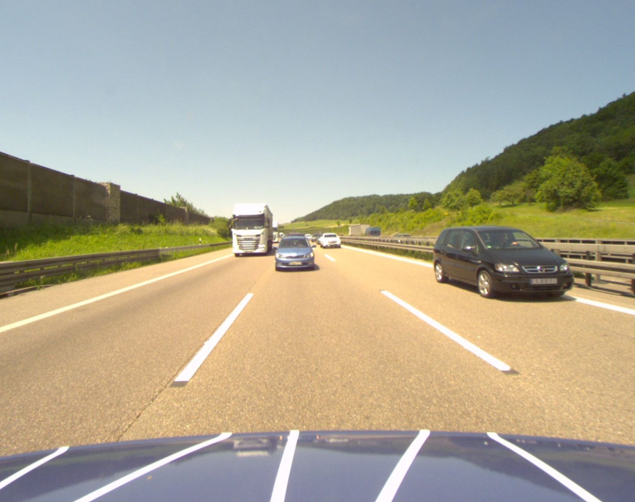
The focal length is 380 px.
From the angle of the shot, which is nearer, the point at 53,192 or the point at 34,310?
the point at 34,310

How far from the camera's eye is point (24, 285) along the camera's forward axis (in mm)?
11455

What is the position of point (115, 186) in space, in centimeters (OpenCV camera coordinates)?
(-1687, -538, 3089)

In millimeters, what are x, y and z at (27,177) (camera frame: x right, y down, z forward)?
(-15763, -3994, 19820)

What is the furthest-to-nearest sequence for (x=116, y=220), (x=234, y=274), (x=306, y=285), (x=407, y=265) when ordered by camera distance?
(x=116, y=220) > (x=407, y=265) > (x=234, y=274) > (x=306, y=285)

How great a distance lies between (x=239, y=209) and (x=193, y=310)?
66.4 feet

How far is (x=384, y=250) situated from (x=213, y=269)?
57.1 ft

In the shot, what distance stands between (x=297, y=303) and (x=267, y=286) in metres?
3.40

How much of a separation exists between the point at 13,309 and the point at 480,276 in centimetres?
1115

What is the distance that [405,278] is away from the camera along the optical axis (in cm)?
1348

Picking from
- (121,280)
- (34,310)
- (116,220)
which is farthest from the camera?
(116,220)

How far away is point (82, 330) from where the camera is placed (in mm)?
6939

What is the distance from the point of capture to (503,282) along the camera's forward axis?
855cm

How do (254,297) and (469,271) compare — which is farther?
(254,297)

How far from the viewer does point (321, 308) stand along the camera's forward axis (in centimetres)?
862

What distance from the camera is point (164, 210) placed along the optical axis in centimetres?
4552

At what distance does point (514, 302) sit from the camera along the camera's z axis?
891 centimetres

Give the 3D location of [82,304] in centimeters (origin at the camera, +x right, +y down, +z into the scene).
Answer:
(-608, 137, 961)

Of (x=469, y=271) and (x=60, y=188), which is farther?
(x=60, y=188)

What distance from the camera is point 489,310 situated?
819 cm

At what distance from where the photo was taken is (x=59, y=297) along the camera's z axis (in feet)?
35.3

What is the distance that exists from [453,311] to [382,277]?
19.1 feet

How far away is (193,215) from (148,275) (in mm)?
48521
